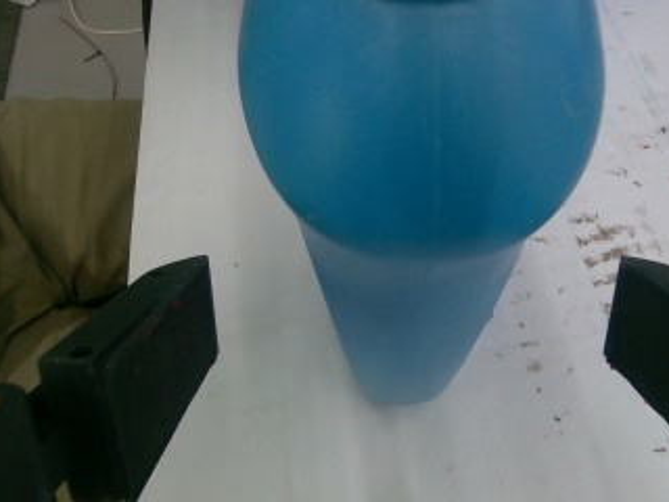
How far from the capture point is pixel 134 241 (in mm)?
239

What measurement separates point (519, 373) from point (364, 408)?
6.9 centimetres

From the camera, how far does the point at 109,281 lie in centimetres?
39.7

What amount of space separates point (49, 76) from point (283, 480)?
143.9 cm

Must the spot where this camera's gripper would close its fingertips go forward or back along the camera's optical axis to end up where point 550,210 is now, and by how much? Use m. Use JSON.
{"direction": "back", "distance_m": 0.057}

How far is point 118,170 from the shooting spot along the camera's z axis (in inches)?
14.71

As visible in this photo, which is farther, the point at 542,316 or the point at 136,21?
the point at 136,21

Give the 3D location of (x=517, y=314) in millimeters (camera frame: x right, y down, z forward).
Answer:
(84, 29, 202)

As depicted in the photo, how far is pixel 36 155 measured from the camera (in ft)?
1.158

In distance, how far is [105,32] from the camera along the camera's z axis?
132.8 centimetres

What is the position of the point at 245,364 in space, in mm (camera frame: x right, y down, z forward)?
(-39, 51, 206)

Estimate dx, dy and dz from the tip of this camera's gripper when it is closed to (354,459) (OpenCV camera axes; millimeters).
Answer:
(-9, 79, 73)

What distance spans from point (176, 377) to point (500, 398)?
0.498 ft

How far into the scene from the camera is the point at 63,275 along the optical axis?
1.230 ft

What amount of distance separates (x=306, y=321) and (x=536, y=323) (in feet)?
0.344

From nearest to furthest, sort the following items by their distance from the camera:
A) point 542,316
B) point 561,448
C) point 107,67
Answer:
point 561,448
point 542,316
point 107,67

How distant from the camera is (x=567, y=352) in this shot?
0.193 meters

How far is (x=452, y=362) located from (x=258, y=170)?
0.165 m

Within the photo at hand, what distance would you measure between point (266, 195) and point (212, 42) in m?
0.125

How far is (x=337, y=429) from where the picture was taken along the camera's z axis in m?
0.190

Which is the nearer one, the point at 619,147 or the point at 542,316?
the point at 542,316

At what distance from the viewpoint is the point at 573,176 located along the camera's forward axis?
0.054 metres

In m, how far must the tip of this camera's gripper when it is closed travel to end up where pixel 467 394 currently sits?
0.104

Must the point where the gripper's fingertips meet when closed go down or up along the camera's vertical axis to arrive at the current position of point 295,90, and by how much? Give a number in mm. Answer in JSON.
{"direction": "up", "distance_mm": 25}

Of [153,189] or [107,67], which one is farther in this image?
[107,67]

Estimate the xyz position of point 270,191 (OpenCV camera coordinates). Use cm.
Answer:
(-3.3, -3.2, 24.4)

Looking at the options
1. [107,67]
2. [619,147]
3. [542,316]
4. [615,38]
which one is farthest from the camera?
[107,67]
